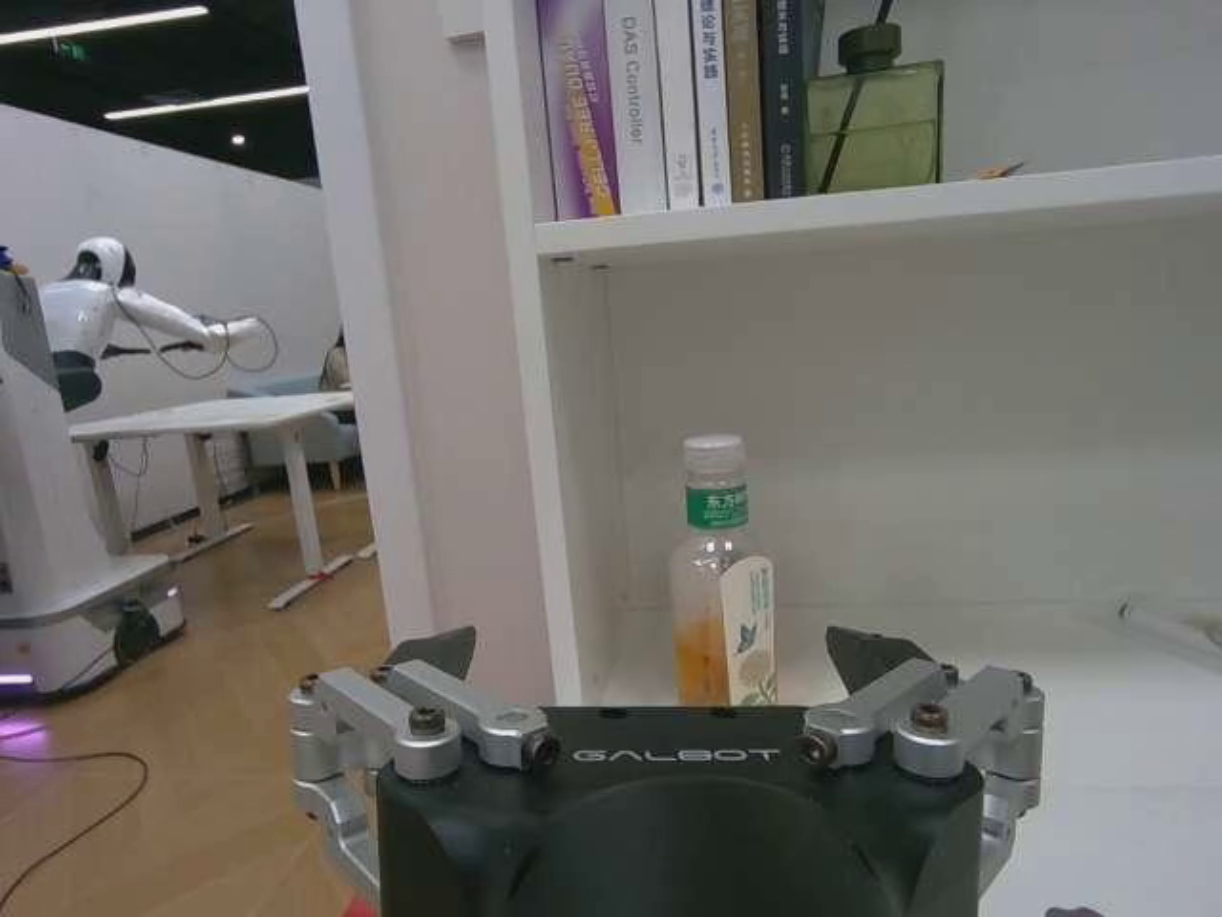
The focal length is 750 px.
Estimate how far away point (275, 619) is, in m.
2.809
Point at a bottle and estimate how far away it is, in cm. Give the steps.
Position in the image: (718, 574)
Edge pixels: (670, 572), (771, 569)
Apparent size = √((771 - 670)² + (572 - 569)²) = 101 px
Physical size ≈ 6.7 cm
Depth = focal length · physical size / apparent size = 750 · 6.7 / 101 = 49.8 cm
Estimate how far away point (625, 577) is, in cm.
71.3
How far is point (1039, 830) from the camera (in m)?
0.388
